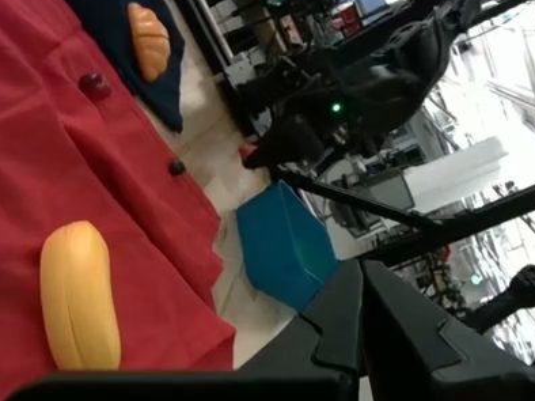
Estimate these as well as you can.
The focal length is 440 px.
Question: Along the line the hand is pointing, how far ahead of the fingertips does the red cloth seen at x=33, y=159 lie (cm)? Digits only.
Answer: 15.8

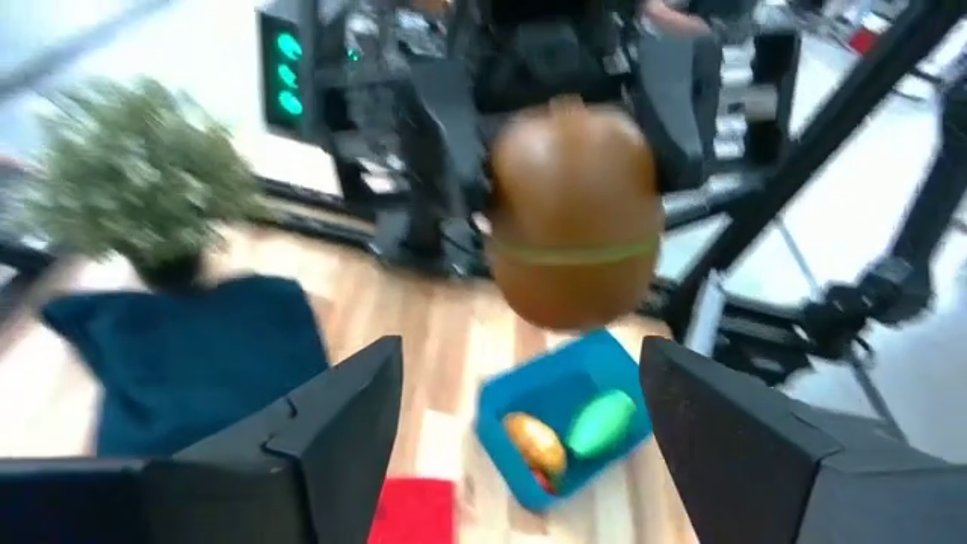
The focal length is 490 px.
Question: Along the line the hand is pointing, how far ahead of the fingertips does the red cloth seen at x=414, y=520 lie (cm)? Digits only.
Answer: 23.9

